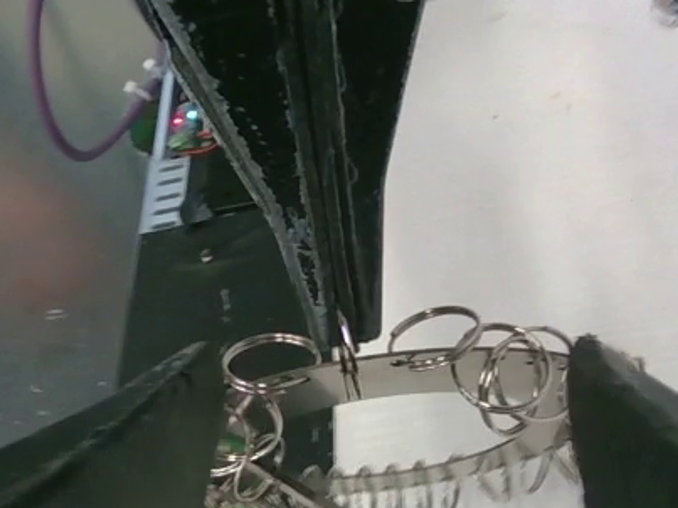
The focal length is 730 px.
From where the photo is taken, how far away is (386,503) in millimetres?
333

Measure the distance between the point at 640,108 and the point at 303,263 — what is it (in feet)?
1.072

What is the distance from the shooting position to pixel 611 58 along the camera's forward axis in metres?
0.424

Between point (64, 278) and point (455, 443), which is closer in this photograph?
point (455, 443)

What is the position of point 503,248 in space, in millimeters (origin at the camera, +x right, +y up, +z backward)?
(88, 3, -382)

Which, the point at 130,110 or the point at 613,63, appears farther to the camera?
the point at 130,110

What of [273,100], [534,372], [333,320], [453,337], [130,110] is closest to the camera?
[273,100]

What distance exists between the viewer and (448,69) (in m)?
0.458

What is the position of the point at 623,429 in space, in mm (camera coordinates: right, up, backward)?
(44, -27, -107)

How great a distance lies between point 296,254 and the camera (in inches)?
5.41

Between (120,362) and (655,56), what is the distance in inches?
14.05

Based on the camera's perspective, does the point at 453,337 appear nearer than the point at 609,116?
Yes

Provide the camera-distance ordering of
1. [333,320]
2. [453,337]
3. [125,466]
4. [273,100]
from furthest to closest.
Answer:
[453,337] > [333,320] > [273,100] > [125,466]

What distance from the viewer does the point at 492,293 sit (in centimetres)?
37.1

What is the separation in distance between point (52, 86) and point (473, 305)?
0.378 m

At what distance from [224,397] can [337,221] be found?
0.147 ft

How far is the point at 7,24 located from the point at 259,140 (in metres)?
0.593

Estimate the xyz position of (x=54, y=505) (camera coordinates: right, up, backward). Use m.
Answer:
(-0.030, -0.027, -0.079)

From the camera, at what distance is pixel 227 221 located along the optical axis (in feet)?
1.467

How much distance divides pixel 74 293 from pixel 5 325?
1.88 inches

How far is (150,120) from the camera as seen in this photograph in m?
0.516

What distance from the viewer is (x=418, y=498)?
0.330m

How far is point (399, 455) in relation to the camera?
343 millimetres
